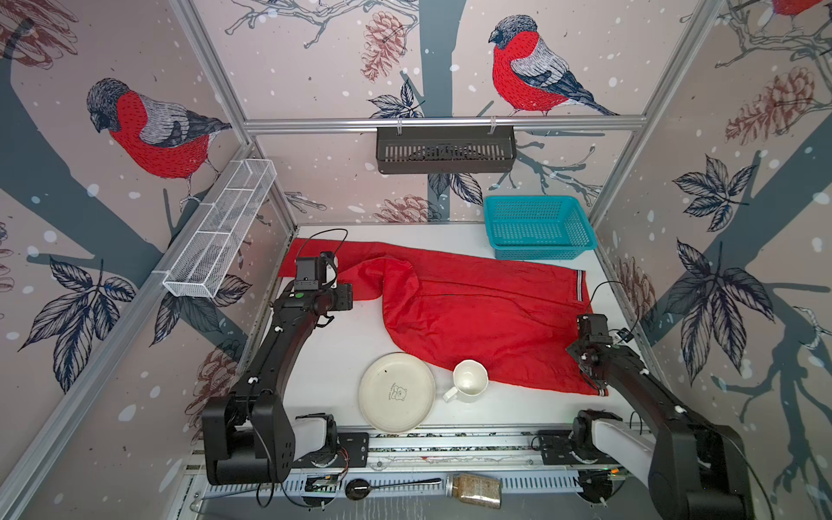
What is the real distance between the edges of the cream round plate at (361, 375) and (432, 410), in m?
0.207
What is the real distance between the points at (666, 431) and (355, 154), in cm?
102.1
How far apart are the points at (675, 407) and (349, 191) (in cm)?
108.2
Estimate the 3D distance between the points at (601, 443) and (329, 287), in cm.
65.8
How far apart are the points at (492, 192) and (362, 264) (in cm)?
58.7
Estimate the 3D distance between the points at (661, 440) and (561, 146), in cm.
87.4
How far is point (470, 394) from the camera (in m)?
0.730
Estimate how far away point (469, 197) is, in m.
1.224
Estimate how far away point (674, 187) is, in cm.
83.7
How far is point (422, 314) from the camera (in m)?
0.977
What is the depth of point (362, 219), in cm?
129.2
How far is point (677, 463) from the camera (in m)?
0.407
